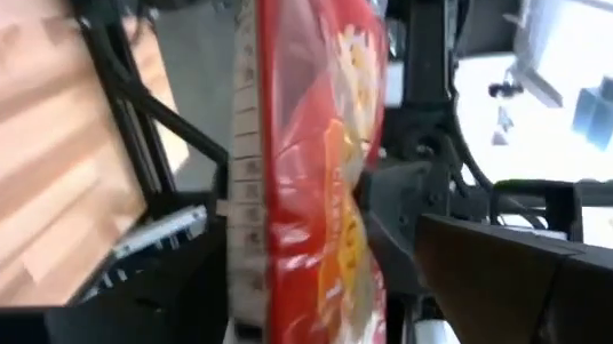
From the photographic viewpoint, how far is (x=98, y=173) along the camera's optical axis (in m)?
0.54

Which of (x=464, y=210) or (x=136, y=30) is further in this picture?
(x=136, y=30)

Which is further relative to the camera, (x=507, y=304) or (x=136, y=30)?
(x=136, y=30)

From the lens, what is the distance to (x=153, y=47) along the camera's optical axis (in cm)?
64.2

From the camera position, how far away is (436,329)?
0.27 metres

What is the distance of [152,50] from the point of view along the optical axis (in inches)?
25.27

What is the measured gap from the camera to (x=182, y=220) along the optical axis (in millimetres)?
654

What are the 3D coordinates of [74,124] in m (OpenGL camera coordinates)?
(-0.319, 0.066, -0.494)

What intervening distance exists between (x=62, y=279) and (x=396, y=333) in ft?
1.40

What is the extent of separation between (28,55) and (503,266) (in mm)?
534

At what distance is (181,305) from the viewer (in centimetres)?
7.0

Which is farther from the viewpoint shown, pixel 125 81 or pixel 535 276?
pixel 125 81

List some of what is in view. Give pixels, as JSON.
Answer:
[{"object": "bag", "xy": [307, 190]}]

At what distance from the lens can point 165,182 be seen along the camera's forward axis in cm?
66.7

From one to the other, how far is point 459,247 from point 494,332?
0.02 m

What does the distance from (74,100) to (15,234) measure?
0.19 m

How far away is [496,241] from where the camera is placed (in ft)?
0.25

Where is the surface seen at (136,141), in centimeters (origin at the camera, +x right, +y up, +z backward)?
(-28.7, 5.2, -61.3)
